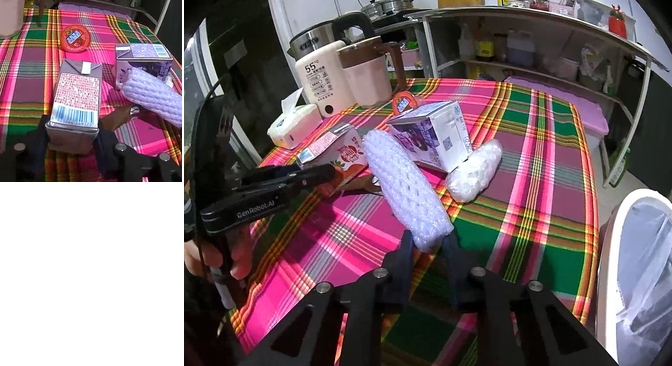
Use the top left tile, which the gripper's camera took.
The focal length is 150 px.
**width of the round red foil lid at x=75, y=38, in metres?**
About 0.048 m

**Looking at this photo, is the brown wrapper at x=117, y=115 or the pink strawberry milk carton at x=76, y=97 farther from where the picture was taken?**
The brown wrapper

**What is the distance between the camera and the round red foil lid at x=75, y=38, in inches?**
About 8.6 in

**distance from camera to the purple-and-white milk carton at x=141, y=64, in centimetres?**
About 15.4 cm

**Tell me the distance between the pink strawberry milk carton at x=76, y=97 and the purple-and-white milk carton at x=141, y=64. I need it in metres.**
About 0.095 m

